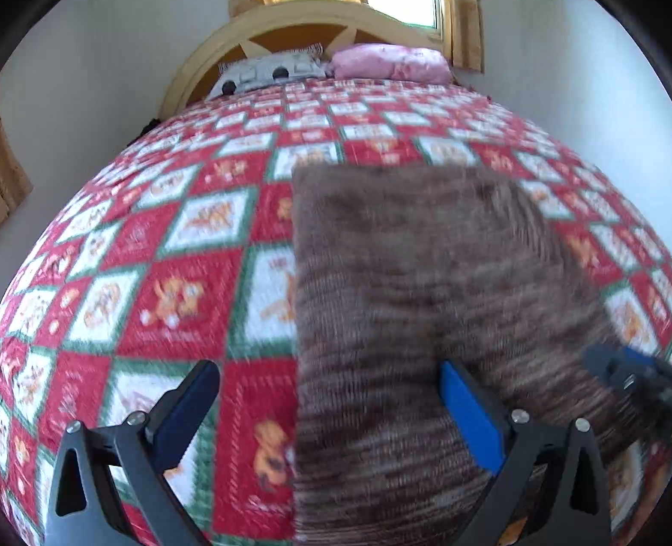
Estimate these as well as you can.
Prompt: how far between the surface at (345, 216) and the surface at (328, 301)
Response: 6.1 centimeters

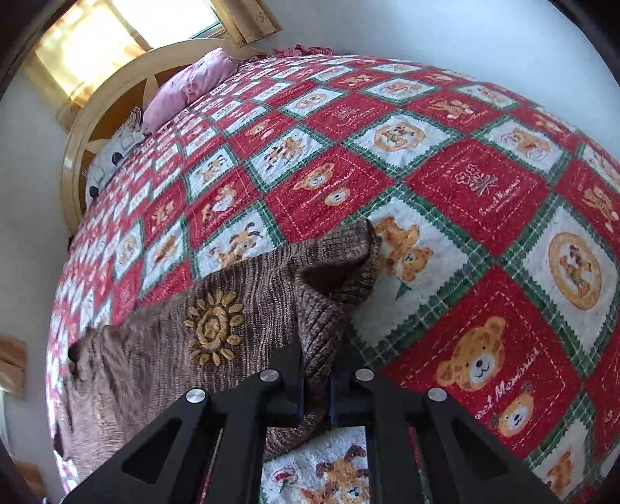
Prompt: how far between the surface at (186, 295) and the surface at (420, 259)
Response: 18.3 centimeters

